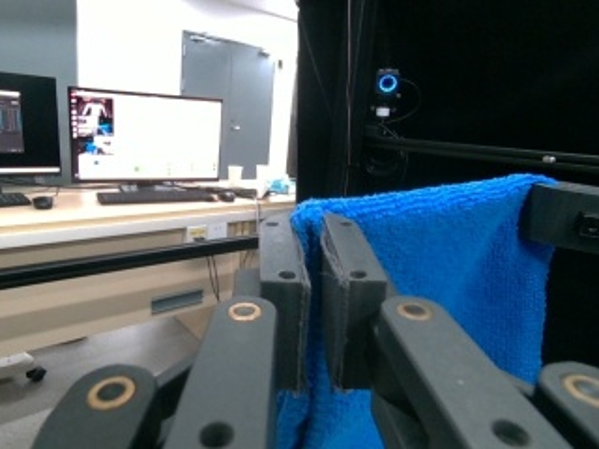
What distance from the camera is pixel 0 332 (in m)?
1.122

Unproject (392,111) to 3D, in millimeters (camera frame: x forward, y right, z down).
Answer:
(1394, 307, -380)

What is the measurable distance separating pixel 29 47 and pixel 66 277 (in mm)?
1125

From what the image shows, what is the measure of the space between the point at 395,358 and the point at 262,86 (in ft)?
17.103

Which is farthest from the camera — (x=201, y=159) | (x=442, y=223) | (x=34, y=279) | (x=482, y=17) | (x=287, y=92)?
(x=287, y=92)

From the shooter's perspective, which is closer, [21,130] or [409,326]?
[409,326]

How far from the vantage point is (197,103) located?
5.470ft

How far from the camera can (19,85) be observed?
1.312 metres

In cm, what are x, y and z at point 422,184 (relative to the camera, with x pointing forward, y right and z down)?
(138.2, 40.1, -13.3)

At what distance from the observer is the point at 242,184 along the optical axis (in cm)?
195.9

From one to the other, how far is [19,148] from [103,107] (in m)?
0.328

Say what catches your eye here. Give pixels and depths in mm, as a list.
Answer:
- desk (55,219): 1161 mm

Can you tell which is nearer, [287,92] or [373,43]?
[373,43]

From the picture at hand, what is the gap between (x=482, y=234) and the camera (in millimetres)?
171

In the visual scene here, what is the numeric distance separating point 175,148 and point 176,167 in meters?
0.079

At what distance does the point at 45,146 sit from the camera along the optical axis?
4.602 feet

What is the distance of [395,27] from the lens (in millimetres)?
1363

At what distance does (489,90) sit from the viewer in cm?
117.8
